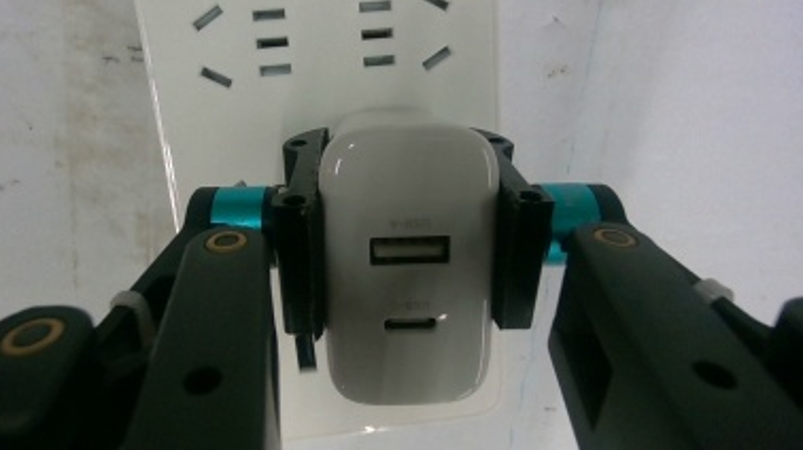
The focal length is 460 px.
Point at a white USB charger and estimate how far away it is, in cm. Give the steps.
Position in the image: (406, 260)
Endpoints: (326, 256), (491, 256)
Size in the image = 491 − 326 = 165 px
Actual size ≈ 3.0 cm
Distance from the camera = focal length × actual size / size in the image = 460 × 3.0 / 165 = 8.4 cm
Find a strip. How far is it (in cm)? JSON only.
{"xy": [311, 45], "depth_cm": 11.1}
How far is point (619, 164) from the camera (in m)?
0.154
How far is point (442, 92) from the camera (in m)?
0.115
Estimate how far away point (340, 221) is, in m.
0.082
